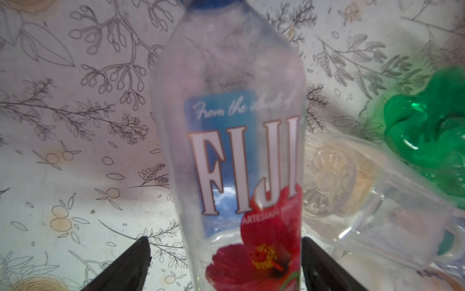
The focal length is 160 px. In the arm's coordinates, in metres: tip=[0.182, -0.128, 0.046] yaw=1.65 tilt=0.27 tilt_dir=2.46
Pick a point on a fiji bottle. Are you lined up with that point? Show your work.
Fiji bottle: at (221, 187)
Where the gripper would land: (214, 205)
Gap right in the image ≈ -0.005 m (as if seen from straight overhead; perspective puts the point's pixel right of the landing spot)
Gap up in the image ≈ 0.049 m
Image right, in the arm's axes = (cos(yaw), sin(yaw)) = (cos(1.65), sin(1.65)) = (-0.079, 0.997)
Image up, in the arm's axes = (-sin(yaw), cos(yaw)) = (-0.997, -0.079)
Move = gap right · image right + gap up · image up = -0.005 · (-0.079, 0.997) + 0.049 · (-0.997, -0.079) = (-0.048, -0.009) m
Target = tip + move = (0.182, -0.128) + (-0.048, -0.009) = (0.134, -0.137) m
Distance to move = √((-0.048)² + (-0.009)²) = 0.049 m
Lined up (within 0.02 m)? 0.049 ≥ 0.02, so no
